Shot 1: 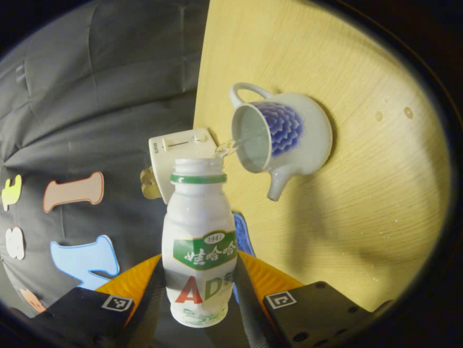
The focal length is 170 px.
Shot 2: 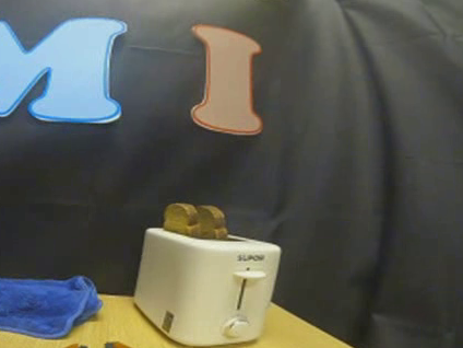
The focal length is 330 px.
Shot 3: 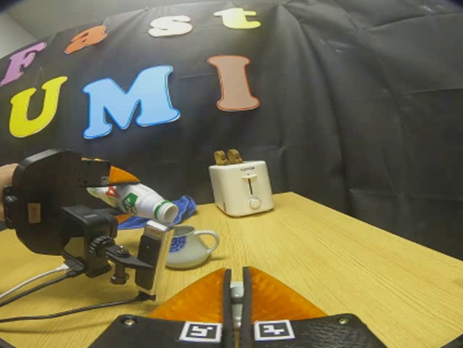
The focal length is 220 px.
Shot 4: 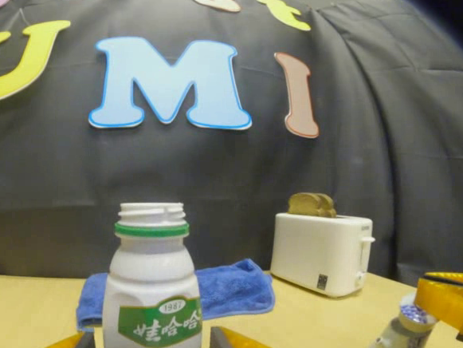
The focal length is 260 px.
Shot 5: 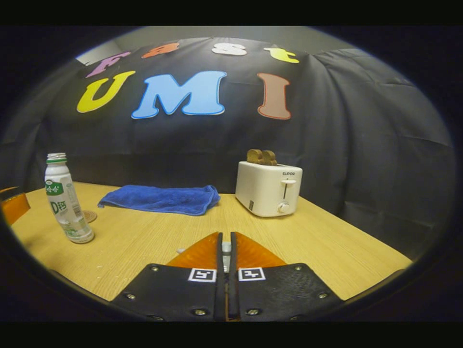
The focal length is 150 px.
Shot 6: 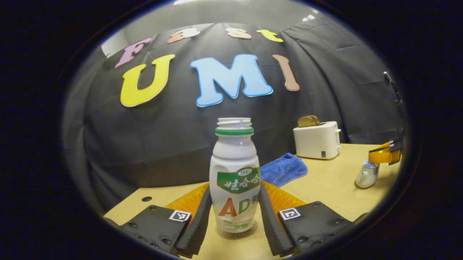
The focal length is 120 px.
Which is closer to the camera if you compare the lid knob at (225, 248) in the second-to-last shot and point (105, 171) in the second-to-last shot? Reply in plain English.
Looking at the lid knob at (225, 248) in the second-to-last shot and point (105, 171) in the second-to-last shot, what sits nearer the lens is the lid knob at (225, 248) in the second-to-last shot.
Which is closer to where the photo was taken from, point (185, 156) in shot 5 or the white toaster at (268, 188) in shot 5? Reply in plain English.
Point (185, 156) in shot 5 and the white toaster at (268, 188) in shot 5 differ in depth, and the closer of them is the white toaster at (268, 188) in shot 5.
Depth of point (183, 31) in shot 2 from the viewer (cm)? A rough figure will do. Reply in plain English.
In camera coordinates, point (183, 31) in shot 2 has a depth of 66 cm.
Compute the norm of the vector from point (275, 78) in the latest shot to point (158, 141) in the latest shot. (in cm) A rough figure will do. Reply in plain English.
From point (275, 78) in the latest shot to point (158, 141) in the latest shot it is 70 cm.
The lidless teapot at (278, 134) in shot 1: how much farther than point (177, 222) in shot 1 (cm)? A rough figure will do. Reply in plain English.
The range offset of the lidless teapot at (278, 134) in shot 1 beyond point (177, 222) in shot 1 is 4 cm.
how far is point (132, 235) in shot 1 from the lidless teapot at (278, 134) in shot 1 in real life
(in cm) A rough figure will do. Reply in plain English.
The straight-line distance between the lidless teapot at (278, 134) in shot 1 and point (132, 235) in shot 1 is 53 cm.
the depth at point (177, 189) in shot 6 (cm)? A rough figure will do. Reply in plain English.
From where the picture was taken, point (177, 189) in shot 6 is about 43 cm away.
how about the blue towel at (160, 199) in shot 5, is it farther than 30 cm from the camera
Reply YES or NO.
YES
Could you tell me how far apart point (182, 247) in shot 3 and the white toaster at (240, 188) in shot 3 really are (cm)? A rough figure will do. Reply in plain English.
Point (182, 247) in shot 3 and the white toaster at (240, 188) in shot 3 are 29 cm apart.
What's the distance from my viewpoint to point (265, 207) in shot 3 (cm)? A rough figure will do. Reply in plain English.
The photo places point (265, 207) in shot 3 at a depth of 58 cm.
